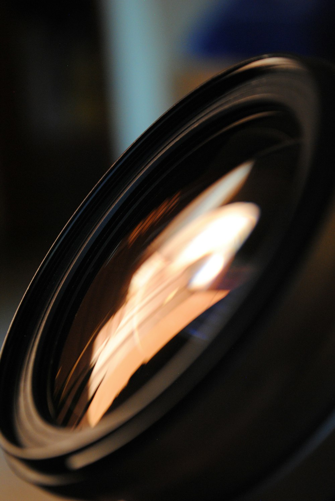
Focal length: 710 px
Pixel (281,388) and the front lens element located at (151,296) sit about four centimetres from each other.
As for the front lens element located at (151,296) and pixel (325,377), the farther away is the front lens element located at (151,296).
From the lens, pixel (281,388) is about eight centimetres away.
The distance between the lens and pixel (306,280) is eight centimetres.
